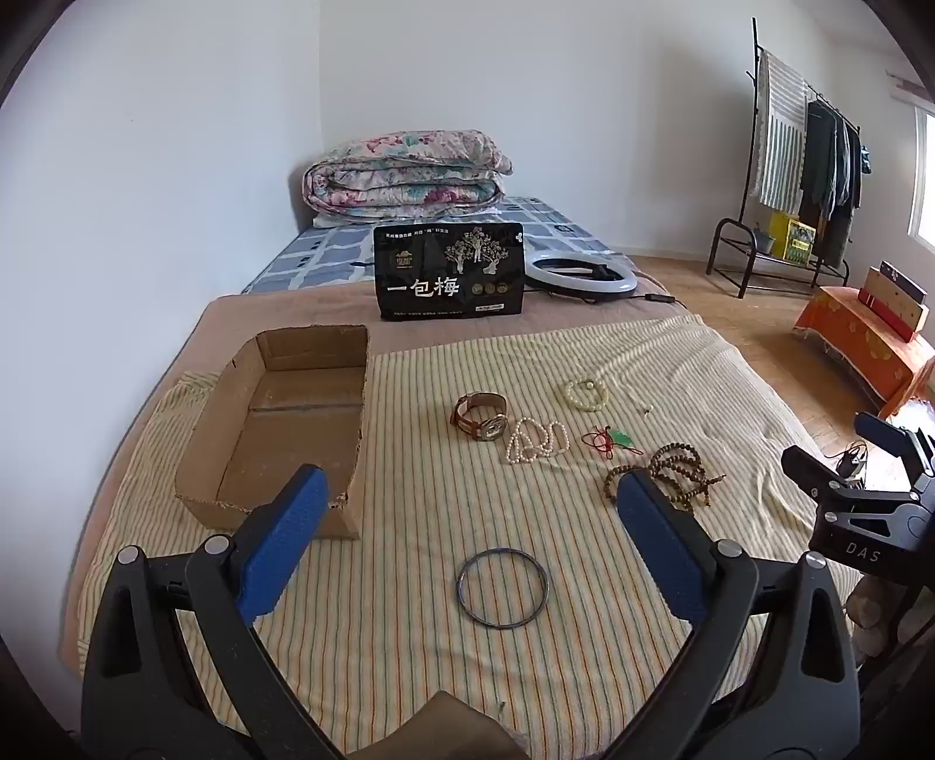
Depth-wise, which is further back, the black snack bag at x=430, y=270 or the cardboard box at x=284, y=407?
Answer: The black snack bag
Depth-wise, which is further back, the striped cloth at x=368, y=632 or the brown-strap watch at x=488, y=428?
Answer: The brown-strap watch
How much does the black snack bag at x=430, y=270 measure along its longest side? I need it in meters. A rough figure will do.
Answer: 0.24 meters
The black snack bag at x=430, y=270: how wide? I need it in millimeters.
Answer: 149 millimeters
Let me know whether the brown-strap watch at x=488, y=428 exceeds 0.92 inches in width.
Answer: Yep
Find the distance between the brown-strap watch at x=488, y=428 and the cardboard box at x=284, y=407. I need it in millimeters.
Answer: 242 millimeters
